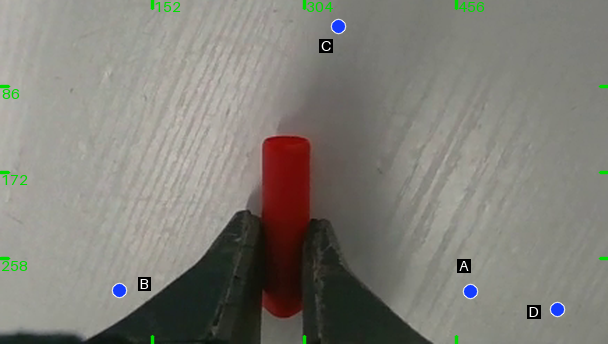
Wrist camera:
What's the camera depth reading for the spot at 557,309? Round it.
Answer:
Roughly 6 inches.
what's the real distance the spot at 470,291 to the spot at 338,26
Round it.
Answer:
Roughly 3 inches.
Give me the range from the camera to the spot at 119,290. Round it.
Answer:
Roughly 6 inches.
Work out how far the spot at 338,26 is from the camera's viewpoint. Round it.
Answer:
Roughly 5 inches.
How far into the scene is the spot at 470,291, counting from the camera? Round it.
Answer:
Roughly 6 inches.
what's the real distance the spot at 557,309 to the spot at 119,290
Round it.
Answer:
Roughly 4 inches.
